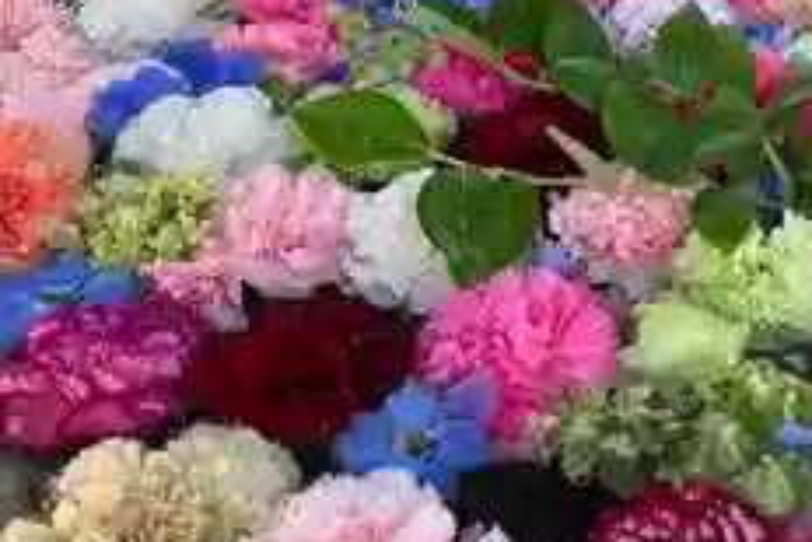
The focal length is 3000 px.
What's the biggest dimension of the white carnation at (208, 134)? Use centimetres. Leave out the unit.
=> 6.1
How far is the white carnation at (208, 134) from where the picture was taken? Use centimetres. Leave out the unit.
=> 104.8
